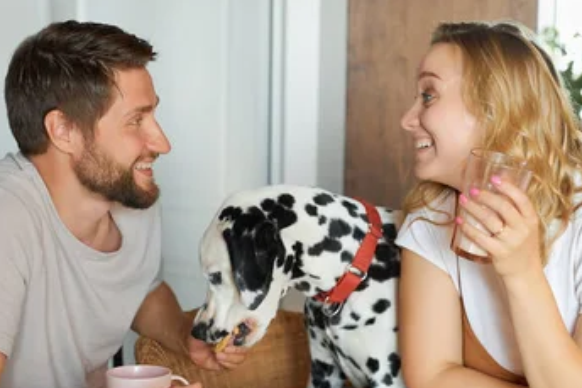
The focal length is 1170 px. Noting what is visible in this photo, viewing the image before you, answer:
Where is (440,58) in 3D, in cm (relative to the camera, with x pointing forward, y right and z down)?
(188, 24, -22)

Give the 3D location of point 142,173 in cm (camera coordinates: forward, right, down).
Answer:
(207, -26, -4)

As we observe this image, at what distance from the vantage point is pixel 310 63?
381cm

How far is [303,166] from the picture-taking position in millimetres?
3832

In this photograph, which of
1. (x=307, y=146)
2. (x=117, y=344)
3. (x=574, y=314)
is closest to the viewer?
(x=574, y=314)

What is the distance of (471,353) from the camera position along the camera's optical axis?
185 cm

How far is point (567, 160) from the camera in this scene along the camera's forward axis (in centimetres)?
185

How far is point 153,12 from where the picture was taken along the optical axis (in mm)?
4064

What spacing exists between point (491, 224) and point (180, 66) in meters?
2.73

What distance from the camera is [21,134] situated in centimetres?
202

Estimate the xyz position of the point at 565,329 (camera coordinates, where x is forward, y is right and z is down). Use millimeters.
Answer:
(1619, 381, 188)

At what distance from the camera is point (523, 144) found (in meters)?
1.80

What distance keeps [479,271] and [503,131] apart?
221 mm

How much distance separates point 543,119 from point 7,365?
3.12ft

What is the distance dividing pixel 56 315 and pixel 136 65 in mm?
447

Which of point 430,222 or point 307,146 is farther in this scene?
point 307,146

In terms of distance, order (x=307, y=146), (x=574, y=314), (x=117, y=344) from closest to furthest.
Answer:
(x=574, y=314) → (x=117, y=344) → (x=307, y=146)

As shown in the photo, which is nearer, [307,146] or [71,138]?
[71,138]

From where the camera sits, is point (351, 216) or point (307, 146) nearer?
point (351, 216)

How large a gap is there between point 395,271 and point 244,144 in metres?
2.11

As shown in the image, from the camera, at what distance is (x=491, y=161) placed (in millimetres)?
1459

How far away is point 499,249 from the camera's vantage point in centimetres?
152

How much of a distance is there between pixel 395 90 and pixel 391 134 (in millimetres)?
146
